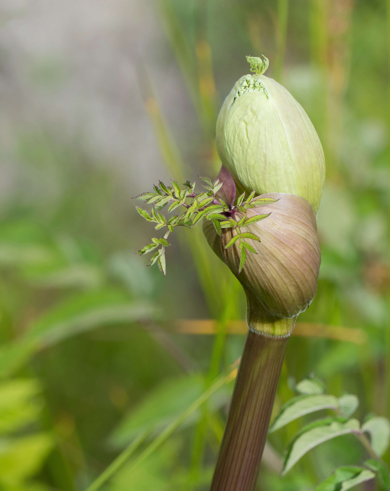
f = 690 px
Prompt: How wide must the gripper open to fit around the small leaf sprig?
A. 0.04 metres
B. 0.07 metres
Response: A

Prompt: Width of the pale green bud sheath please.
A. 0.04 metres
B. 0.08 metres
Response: A

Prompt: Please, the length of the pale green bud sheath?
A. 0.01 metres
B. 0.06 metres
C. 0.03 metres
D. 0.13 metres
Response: B

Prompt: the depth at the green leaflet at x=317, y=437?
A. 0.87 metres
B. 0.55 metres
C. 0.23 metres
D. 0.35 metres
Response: D

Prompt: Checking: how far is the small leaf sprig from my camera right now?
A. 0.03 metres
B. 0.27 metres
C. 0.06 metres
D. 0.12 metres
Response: B

